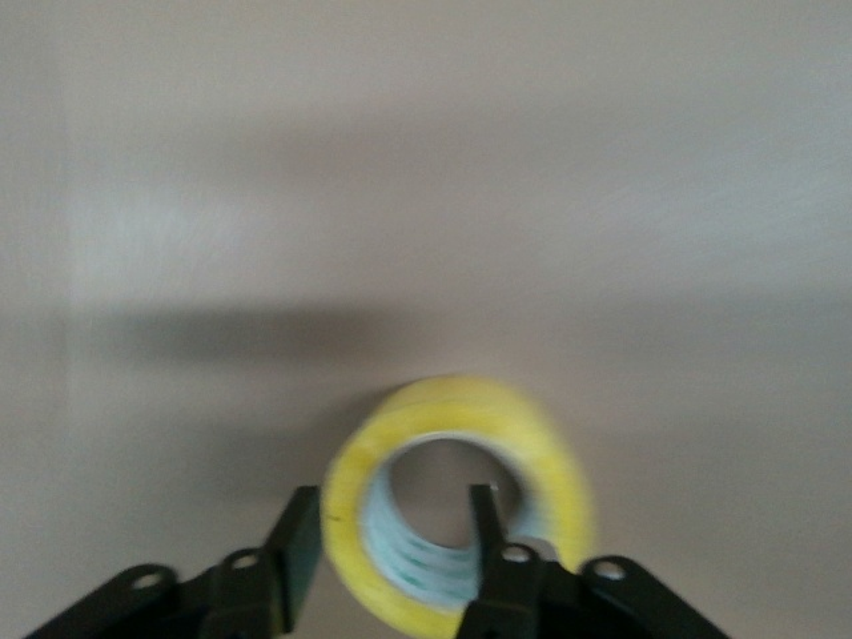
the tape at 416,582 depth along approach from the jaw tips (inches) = 2
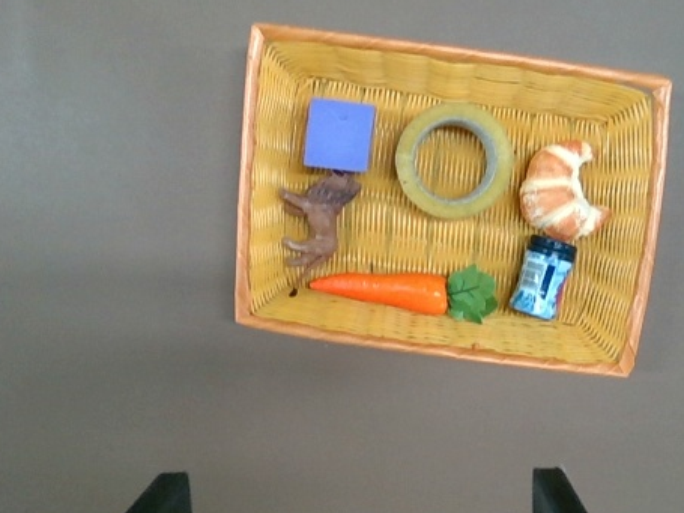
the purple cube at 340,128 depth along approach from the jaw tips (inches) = 15
